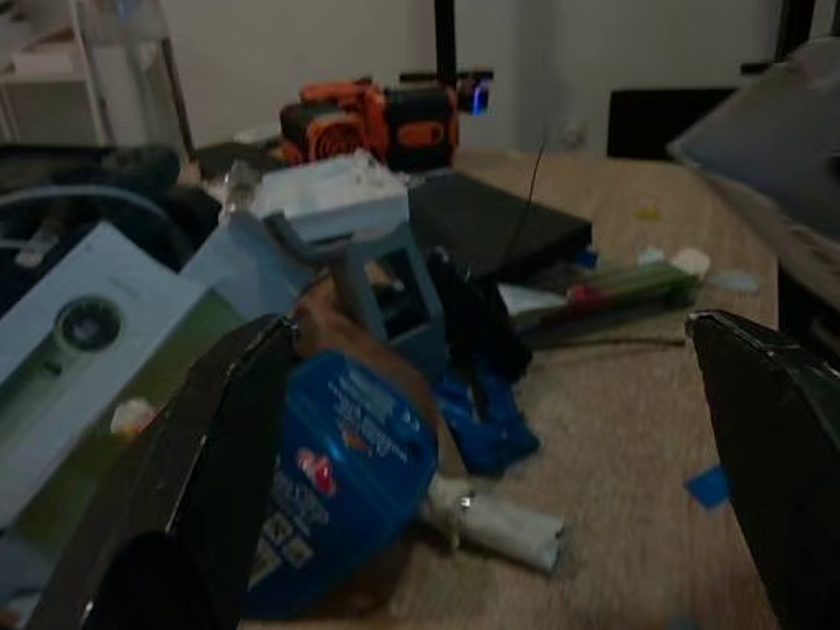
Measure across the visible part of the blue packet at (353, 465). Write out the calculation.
Actual span ≈ 9.0 cm
Opposite edges: (330, 588), (372, 368)
Apparent span = √((372 − 330)² + (588 − 368)²) = 224 px
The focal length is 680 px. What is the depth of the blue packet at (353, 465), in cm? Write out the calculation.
Distance from the camera = focal length × actual span ÷ apparent span = 680 × 9.0 ÷ 224 = 27.3 cm
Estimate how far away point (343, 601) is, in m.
0.28
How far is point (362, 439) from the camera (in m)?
0.28
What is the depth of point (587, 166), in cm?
74.9
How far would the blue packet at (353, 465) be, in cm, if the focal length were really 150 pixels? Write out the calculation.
Distance from the camera = focal length × actual span ÷ apparent span = 150 × 9.0 ÷ 224 = 6.0 cm
